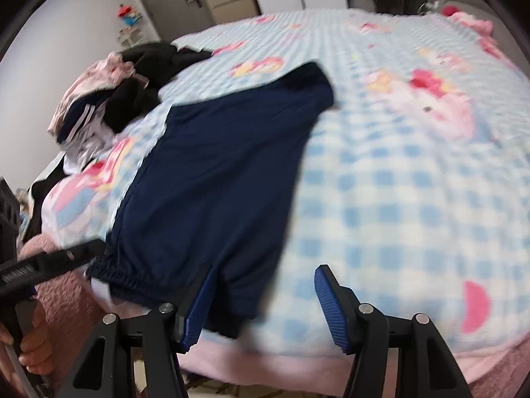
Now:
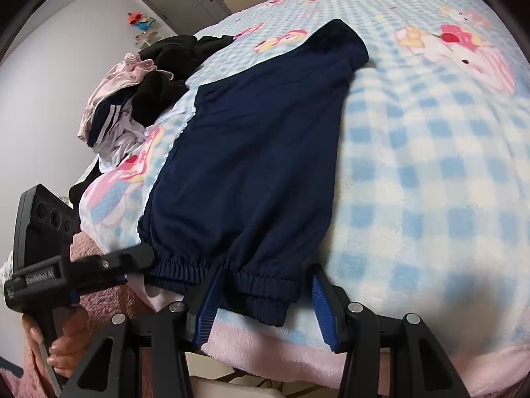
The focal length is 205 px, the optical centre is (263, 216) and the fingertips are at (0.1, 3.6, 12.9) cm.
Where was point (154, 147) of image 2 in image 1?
[122, 158]
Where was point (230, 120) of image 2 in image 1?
[199, 146]
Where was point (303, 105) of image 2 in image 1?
[268, 145]
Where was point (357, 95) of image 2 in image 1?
[318, 138]
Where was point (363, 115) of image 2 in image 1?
[320, 158]
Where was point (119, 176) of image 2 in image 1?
[86, 182]
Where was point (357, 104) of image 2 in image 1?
[316, 147]
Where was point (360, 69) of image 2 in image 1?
[325, 111]
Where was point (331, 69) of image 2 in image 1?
[298, 110]
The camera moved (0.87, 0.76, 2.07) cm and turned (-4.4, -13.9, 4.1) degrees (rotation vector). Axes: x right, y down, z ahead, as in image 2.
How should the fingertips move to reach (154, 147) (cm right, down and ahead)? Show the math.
Same point in image 1: (122, 158)
Lens distortion: too large to triangulate
Depth ≈ 25.2 cm
Right of the camera ≈ -15.7 cm
Down from the camera ≈ -9.8 cm
Offset = (right, down, depth) − fingertips = (-15.7, -9.8, 25.2) − (0.1, 3.6, 12.9) = (-15.8, -13.4, 12.3) cm
Between the fingers? no
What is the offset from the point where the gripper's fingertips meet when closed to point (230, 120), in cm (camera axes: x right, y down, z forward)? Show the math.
Same point in image 1: (199, 146)
Lens distortion: too large to triangulate
Depth ≈ 17.8 cm
Right of the camera ≈ -3.2 cm
Down from the camera ≈ -9.1 cm
Offset = (right, down, depth) − fingertips = (-3.2, -9.1, 17.8) − (0.1, 3.6, 12.9) = (-3.3, -12.7, 4.9) cm
Between the fingers? no
